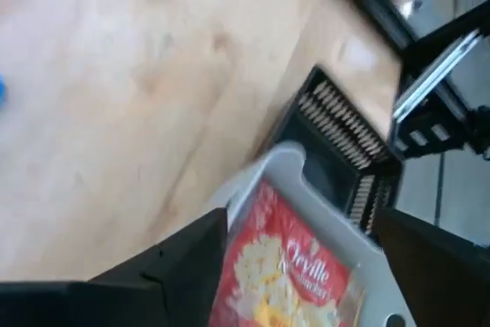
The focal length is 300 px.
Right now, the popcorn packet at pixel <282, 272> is 11.9 cm from the gripper tips.
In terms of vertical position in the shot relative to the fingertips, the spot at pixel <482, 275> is further down.
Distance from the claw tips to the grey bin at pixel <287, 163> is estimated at 9.6 cm.
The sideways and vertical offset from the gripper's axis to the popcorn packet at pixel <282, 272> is 0.5 cm left and 8.9 cm down.
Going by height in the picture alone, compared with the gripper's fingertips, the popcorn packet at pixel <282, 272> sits lower.
